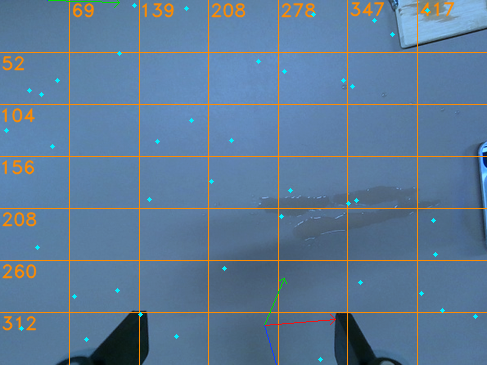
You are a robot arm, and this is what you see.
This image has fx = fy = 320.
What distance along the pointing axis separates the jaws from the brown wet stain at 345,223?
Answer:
The forward offset of the brown wet stain at 345,223 from the gripper's fingertips along the approach axis is 0.408 m.
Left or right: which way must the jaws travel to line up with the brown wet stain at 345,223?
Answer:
With the gripper as reference, the brown wet stain at 345,223 sits to the right.
